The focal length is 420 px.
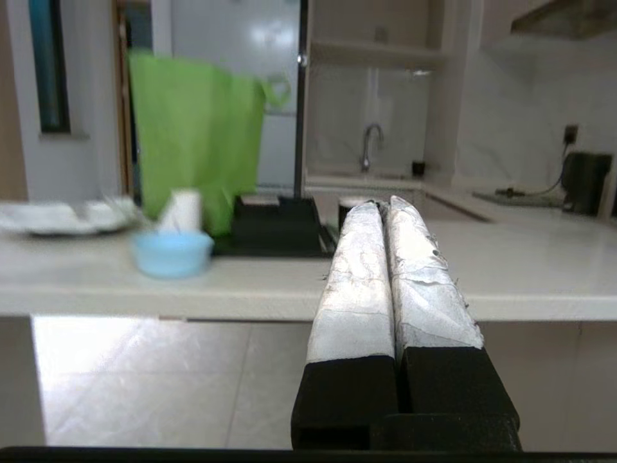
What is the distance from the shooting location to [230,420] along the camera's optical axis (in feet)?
5.336

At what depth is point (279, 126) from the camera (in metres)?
2.192

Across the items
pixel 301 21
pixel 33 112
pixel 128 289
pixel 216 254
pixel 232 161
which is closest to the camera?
pixel 128 289

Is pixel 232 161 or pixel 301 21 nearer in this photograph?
pixel 232 161

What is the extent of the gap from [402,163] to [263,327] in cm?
147.1

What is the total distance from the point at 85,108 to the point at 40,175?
1.084m

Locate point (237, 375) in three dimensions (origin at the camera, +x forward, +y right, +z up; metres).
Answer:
(1.923, -0.317, -0.654)

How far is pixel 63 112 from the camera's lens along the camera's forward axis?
397.5cm

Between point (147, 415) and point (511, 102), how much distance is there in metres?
2.317

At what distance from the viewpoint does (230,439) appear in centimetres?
151.8

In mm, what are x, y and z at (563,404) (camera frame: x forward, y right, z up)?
(1073, 700, -474)

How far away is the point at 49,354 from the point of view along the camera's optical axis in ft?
6.762

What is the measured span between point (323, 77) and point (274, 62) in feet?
2.466

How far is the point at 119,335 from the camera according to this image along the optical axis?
2244 mm

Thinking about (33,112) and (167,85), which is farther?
(33,112)

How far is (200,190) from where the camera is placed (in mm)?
895

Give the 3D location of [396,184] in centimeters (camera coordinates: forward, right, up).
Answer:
(255.5, 54.7, 28.7)

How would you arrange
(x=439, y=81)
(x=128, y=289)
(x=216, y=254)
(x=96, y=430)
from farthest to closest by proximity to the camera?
(x=439, y=81)
(x=96, y=430)
(x=216, y=254)
(x=128, y=289)

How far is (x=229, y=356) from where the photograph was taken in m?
2.067

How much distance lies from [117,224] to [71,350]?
1.599 meters

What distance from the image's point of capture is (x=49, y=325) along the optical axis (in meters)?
2.345

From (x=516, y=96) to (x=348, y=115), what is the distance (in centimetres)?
106.7

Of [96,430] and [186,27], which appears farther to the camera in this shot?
[186,27]
